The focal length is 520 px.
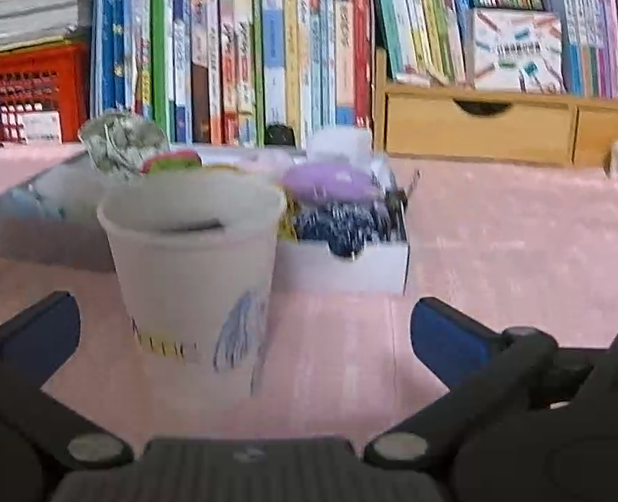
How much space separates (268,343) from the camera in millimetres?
269

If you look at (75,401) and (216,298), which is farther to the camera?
(75,401)

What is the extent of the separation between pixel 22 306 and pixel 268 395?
6.41 inches

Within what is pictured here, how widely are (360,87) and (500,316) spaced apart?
1.299 feet

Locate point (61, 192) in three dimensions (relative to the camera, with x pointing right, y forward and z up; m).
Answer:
(-0.180, 0.352, 0.039)

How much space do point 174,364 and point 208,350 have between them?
0.053 feet

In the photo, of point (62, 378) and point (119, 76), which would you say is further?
point (119, 76)

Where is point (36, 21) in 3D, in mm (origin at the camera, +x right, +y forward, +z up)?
(-342, 549, 283)

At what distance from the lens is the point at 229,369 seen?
212 millimetres

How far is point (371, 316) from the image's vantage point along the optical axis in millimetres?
295

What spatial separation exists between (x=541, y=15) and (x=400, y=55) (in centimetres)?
19.0

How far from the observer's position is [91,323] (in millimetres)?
274

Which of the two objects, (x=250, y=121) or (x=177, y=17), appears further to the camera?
(x=250, y=121)

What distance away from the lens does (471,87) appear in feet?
1.92

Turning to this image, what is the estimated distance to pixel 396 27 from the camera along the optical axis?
618 mm

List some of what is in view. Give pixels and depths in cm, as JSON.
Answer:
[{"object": "blue-marked cup", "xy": [195, 278], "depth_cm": 18.2}]

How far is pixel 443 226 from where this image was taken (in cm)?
42.1

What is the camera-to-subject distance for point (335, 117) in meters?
0.65
